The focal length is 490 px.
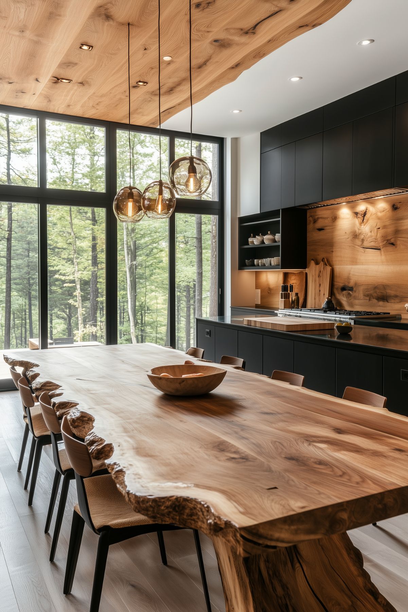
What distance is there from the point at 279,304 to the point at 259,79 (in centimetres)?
303

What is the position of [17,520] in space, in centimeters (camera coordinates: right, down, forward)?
(-102, 118, 268)

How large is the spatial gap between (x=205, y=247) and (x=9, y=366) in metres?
3.01

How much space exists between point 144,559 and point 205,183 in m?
1.99

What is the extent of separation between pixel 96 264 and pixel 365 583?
5.00 metres

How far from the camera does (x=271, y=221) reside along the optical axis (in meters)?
6.38

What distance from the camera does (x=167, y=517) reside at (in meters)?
1.15

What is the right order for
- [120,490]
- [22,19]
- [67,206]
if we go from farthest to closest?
[67,206] > [22,19] > [120,490]

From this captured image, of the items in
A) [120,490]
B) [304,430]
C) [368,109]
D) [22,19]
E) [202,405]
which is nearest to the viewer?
[120,490]

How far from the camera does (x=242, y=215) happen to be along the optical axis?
269 inches

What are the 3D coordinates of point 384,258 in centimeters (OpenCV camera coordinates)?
(195, -52, 527)

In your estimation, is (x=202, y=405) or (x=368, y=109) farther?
(x=368, y=109)

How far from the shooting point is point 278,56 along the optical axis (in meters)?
4.12

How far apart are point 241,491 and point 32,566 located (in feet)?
5.18

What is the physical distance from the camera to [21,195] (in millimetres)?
5570

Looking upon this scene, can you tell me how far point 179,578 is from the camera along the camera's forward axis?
2.15 metres

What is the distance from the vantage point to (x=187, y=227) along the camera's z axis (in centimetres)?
672

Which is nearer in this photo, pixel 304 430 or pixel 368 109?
pixel 304 430

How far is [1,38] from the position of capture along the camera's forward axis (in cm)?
328

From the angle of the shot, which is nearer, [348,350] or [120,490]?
[120,490]

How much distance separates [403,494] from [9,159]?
5.51 m

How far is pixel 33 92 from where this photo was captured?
442 centimetres

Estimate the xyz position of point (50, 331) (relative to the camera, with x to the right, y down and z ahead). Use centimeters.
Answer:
(-181, 30, 577)
